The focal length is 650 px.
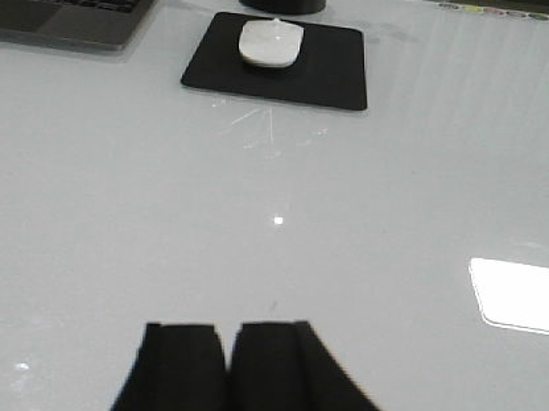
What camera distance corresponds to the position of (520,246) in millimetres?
430

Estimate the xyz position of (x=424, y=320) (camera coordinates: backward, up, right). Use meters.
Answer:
(-0.360, -0.062, 0.080)

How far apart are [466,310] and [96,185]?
9.39 inches

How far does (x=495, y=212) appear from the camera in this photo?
459mm

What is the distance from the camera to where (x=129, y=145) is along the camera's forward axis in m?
0.47

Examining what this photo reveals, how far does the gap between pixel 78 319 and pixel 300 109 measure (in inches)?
11.53

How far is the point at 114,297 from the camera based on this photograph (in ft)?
1.11

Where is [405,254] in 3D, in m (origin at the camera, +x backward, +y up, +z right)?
(-0.405, -0.030, 0.079)

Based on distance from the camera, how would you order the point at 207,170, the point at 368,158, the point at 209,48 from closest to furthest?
the point at 207,170, the point at 368,158, the point at 209,48

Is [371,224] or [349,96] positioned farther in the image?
[349,96]

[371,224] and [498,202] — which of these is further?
[498,202]

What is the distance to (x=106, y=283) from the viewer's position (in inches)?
13.67

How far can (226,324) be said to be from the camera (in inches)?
13.21

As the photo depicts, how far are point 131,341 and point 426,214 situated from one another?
0.733 ft

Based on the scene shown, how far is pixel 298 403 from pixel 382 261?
0.31m

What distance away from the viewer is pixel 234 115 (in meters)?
0.53

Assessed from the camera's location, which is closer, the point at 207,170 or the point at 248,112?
the point at 207,170

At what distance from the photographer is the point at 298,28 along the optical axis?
0.65 metres

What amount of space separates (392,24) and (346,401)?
728mm

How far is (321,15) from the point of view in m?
0.77

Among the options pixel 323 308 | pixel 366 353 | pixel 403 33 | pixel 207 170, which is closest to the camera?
pixel 366 353

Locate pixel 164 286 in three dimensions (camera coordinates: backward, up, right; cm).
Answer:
(-35.2, -4.4, -6.0)

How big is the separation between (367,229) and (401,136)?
14.1cm
